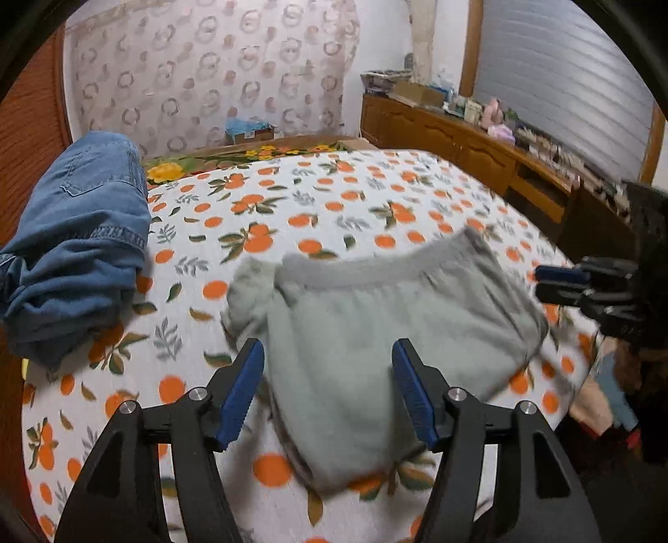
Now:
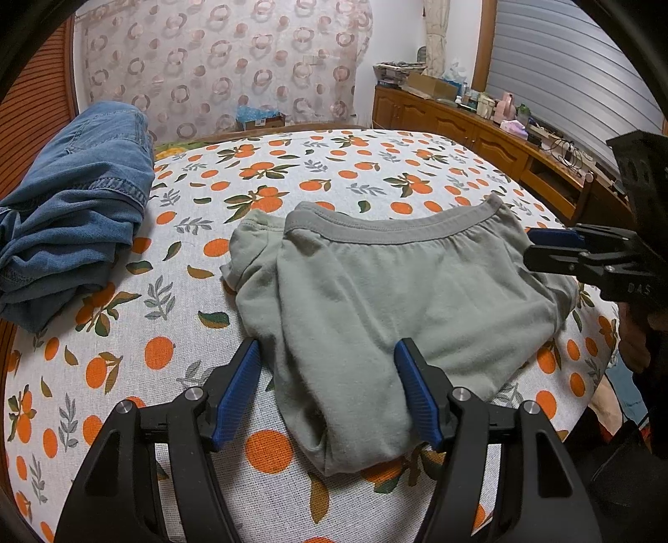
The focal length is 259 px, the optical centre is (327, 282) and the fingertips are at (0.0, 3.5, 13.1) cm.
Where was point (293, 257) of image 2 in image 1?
[285, 309]
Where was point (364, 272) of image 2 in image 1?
[348, 315]
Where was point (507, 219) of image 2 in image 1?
[481, 250]
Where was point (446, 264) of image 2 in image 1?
[423, 299]
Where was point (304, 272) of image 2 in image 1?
[295, 324]
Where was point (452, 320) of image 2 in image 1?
[429, 350]
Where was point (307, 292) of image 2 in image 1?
[297, 339]
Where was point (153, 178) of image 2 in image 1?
[150, 221]
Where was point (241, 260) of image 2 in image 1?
[238, 311]
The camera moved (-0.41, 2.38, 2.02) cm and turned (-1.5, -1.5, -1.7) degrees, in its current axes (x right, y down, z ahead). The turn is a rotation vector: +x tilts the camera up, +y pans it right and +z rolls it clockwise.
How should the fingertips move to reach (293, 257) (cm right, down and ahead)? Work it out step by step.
In image 1: (285, 309)
Lens distortion: small
Corrected for the turn = (285, 309) rotated by (1.5, 1.5, 1.7) degrees = (291, 301)
Disparity in y = 301 - 257 = 44 px
Pixels from centre = 301 - 282 = 19 px
Depth = (focal length · move down - pixels from centre · move ahead) / disparity = (259 · 2.38 - 19 · 2.02) / 44 = (616.42 - 38.38) / 44 = 578.04 / 44 = 13.1 cm
Right of the camera = (x - centre x) · depth / focal length = (293 - 327) · 13.1 / 259 = -1.7 cm
Down from the camera = (y - centre y) · depth / focal length = (257 - 282) · 13.1 / 259 = -1.3 cm
From the fingertips = (right, down, depth) - fingertips = (-1.7, -1.3, 13.1) - (0.0, 3.5, 13.1) = (-1.7, -4.8, 0.0) cm
Between the fingers? no
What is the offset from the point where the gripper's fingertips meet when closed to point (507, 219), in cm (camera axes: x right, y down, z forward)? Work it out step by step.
In image 1: (481, 250)
Lens distortion: too large to triangulate
Depth ≈ 16.6 cm
Right of the camera ≈ 14.4 cm
Down from the camera ≈ -5.0 cm
From the fingertips = (right, down, depth) - fingertips = (14.4, -5.0, 16.6) - (0.0, 3.5, 13.1) = (14.4, -8.5, 3.5) cm
Between the fingers? no
